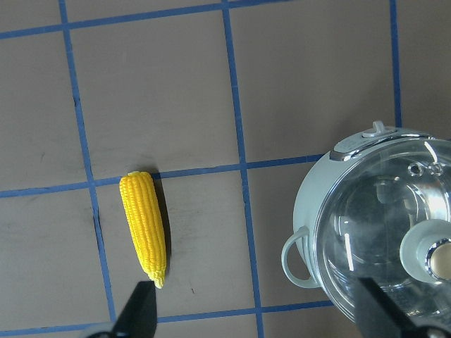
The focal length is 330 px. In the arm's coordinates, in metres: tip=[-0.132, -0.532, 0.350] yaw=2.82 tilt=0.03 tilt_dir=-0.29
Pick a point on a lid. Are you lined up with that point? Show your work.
Lid: pixel (382, 229)
Where the gripper would land: (242, 183)
Gap right in the image ≈ 0.191 m
Gap up in the image ≈ -0.055 m
Image right, in the arm's axes = (cos(yaw), sin(yaw)) = (cos(2.82), sin(2.82)) = (-0.949, 0.316)
Image up, in the arm's axes = (-sin(yaw), cos(yaw)) = (-0.316, -0.949)
Move = gap right × image right + gap up × image up = 0.191 × (-0.949, 0.316) + (-0.055) × (-0.316, -0.949) = (-0.164, 0.113) m
Goal = tip + move = (-0.132, -0.532) + (-0.164, 0.113) = (-0.296, -0.419) m
Distance to move = √((-0.164)² + 0.113²) = 0.199 m
Lined up (within 0.02 m)? 0.199 ≥ 0.02, so no
